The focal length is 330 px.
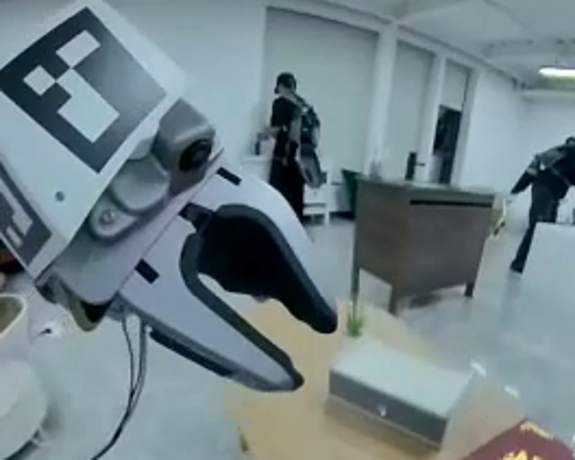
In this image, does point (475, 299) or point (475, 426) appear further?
point (475, 299)

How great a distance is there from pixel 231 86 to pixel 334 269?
8.610 ft

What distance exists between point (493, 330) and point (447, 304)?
0.417 m

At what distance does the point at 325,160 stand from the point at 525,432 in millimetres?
4128

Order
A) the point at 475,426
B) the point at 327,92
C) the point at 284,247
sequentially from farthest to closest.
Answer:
the point at 327,92
the point at 475,426
the point at 284,247

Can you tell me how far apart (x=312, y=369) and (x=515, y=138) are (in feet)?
21.643

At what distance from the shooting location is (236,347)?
0.156 meters

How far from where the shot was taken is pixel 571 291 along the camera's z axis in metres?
1.884

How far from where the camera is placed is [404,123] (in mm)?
4945

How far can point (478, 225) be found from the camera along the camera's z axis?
6.366 ft

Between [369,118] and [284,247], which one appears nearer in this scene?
[284,247]

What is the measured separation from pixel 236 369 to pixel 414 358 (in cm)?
51.0

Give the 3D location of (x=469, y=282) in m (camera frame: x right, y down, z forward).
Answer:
(1.248, 0.309, 2.049)

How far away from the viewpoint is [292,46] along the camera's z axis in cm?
433.1

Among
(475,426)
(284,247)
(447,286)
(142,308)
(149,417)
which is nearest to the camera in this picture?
(142,308)

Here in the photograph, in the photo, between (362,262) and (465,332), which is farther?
(362,262)

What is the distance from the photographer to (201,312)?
0.508ft

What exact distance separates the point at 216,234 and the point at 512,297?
2651mm

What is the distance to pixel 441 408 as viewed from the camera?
16.46 inches

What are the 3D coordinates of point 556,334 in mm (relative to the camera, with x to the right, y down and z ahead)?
(1697, 568, 1561)

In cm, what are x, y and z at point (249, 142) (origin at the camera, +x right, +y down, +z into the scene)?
(-46.9, -104.4, 426.3)

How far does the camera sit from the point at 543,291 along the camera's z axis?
2128 mm

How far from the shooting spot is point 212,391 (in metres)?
1.286
